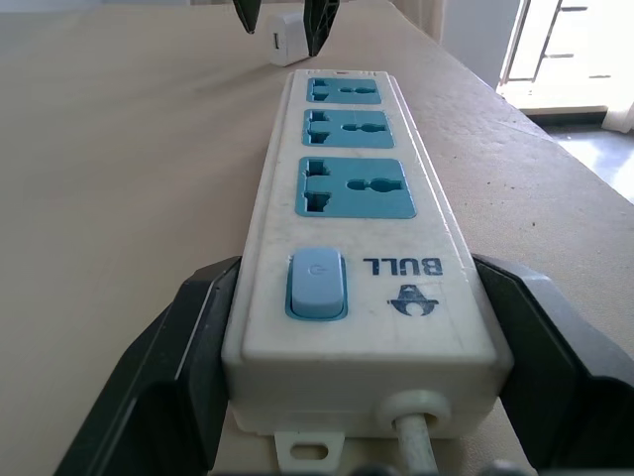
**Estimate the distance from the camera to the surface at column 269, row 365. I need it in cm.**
The depth is 7.3 cm.

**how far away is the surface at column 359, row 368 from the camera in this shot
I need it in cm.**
7.4 cm.

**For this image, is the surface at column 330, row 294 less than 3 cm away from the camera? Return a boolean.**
false

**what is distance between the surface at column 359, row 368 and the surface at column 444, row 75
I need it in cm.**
Best guess: 29.3 cm.

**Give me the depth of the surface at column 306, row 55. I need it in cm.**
32.2 cm, roughly.

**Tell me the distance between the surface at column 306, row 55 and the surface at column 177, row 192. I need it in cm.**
That's roughly 20.5 cm.

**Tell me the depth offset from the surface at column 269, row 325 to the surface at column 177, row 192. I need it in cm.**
The surface at column 177, row 192 sits 9.8 cm further back.

